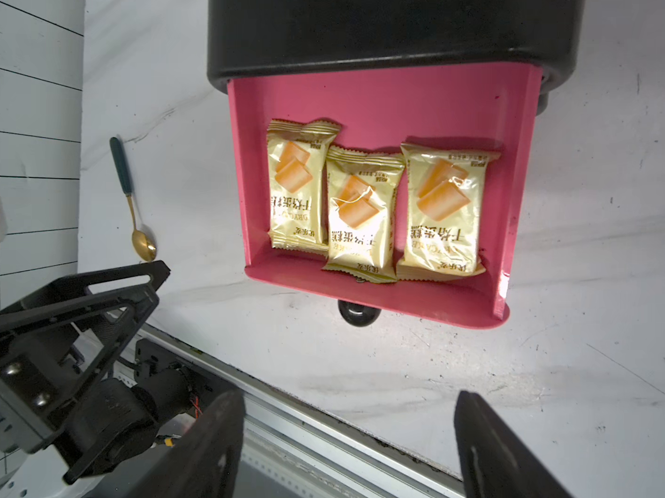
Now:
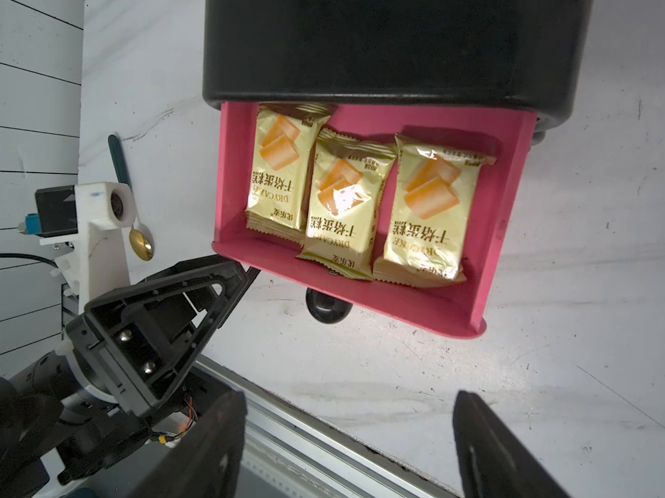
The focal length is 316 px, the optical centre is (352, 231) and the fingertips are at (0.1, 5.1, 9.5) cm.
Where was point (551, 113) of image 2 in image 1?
[555, 66]
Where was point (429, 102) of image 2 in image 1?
[434, 61]
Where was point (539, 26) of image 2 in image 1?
out of view
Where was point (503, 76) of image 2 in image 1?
[507, 27]
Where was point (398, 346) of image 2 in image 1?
[405, 334]
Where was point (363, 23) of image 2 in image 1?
out of view
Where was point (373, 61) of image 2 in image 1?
[377, 24]
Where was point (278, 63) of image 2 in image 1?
[283, 34]
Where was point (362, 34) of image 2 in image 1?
out of view
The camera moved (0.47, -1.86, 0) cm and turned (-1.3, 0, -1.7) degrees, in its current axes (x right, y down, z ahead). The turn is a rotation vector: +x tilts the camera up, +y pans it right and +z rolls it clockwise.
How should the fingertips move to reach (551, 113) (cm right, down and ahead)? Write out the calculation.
In image 1: (555, 66)
Lens distortion: small
Corrected for the turn = (555, 66) rotated by (1.3, 0, 1.7) degrees = (562, 63)
Shift in y = 63 - 113 = -50 px
Pixels from centre = 63 - 231 = -168 px
Depth = (focal length × move down - pixels from centre × move ahead) / shift = (316 × (-1.86) - (-168) × 0) / (-50) = (-587.76 - 0) / (-50) = -587.76 / (-50) = 11.8 cm
Right of the camera ≈ 7.4 cm
Down from the camera ≈ -4.1 cm
From the fingertips = (right, down, depth) - fingertips = (7.4, -4.1, 11.8) - (0.1, 5.1, 9.5) = (7.3, -9.2, 2.3) cm
Between the fingers? no
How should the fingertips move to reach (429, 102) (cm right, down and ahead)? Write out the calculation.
In image 1: (434, 61)
Lens distortion: small
Corrected for the turn = (434, 61) rotated by (1.3, 0, 1.7) degrees = (440, 54)
Shift in y = 54 - 102 = -48 px
Pixels from centre = 54 - 231 = -177 px
Depth = (focal length × move down - pixels from centre × move ahead) / shift = (316 × (-1.86) - (-177) × 0) / (-48) = (-587.76 - 0) / (-48) = -587.76 / (-48) = 12.2 cm
Right of the camera ≈ 3.0 cm
Down from the camera ≈ -4.7 cm
From the fingertips = (right, down, depth) - fingertips = (3.0, -4.7, 12.2) - (0.1, 5.1, 9.5) = (2.9, -9.8, 2.7) cm
Between the fingers? no
